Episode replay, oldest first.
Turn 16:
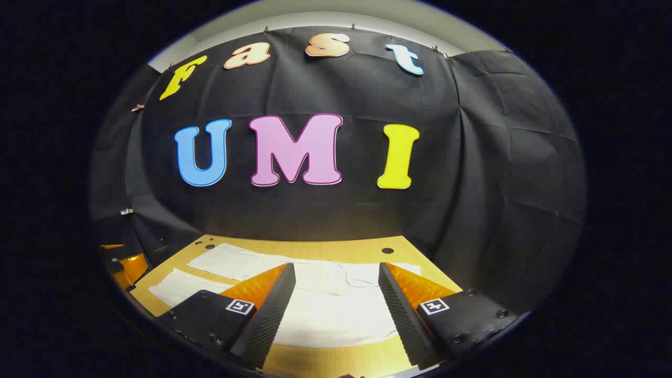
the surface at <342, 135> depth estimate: 63.2 centimeters.
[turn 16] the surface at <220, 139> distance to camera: 58.6 centimeters.
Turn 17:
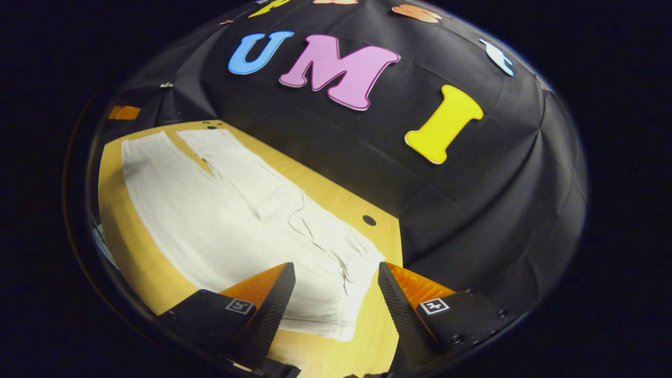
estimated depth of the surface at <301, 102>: 53.3 centimeters.
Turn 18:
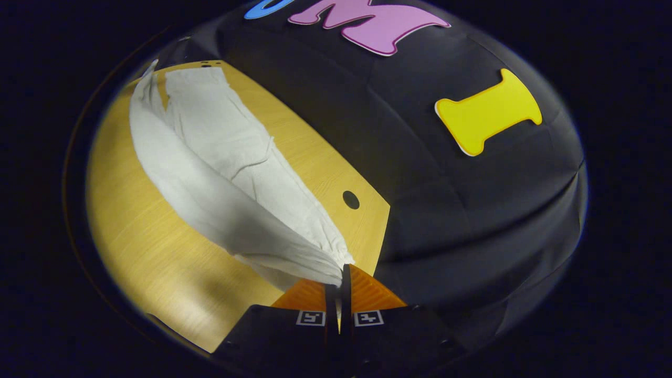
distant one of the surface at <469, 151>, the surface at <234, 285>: The surface at <469, 151>.
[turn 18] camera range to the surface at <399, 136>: 38.9 centimeters.
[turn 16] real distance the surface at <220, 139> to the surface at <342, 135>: 54.9 centimeters.
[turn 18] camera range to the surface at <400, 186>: 50.1 centimeters.
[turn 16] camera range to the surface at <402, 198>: 74.5 centimeters.
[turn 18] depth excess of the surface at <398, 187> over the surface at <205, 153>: 28.8 centimeters.
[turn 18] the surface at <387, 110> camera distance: 35.4 centimeters.
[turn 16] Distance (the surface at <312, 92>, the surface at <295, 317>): 85.3 centimeters.
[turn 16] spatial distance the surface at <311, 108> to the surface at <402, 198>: 59.9 centimeters.
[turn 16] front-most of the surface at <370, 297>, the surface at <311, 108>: The surface at <370, 297>.
